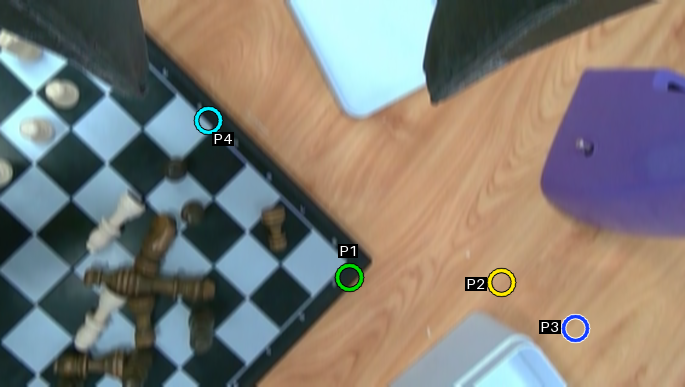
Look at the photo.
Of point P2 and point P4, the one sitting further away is point P2.
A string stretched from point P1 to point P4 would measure 14.4 cm.
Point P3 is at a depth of 43.7 cm.
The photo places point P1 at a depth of 37.0 cm.
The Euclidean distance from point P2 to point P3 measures 7.4 cm.
